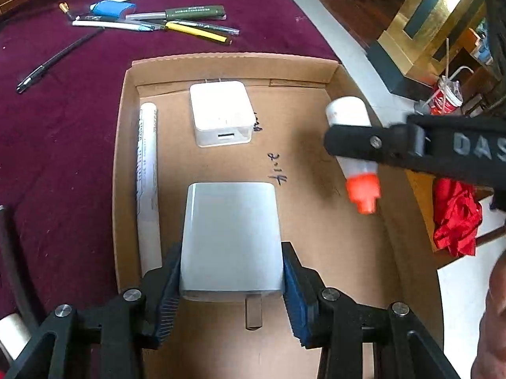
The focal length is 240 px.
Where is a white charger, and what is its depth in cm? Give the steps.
Location: (231, 237)
Endpoints: (182, 242), (280, 242)
Apparent size = 280 - 182 = 98 px
True size ~ 4.3 cm
Distance = focal length * true size / apparent size = 240 * 4.3 / 98 = 10.5 cm
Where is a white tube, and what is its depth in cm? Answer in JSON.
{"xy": [147, 177], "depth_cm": 16.2}
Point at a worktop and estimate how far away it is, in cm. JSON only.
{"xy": [46, 146], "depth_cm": 17.5}
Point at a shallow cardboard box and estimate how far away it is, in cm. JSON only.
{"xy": [322, 62], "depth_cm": 20.8}
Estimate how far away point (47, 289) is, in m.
0.130
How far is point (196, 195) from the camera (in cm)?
11.3
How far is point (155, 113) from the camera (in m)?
0.187
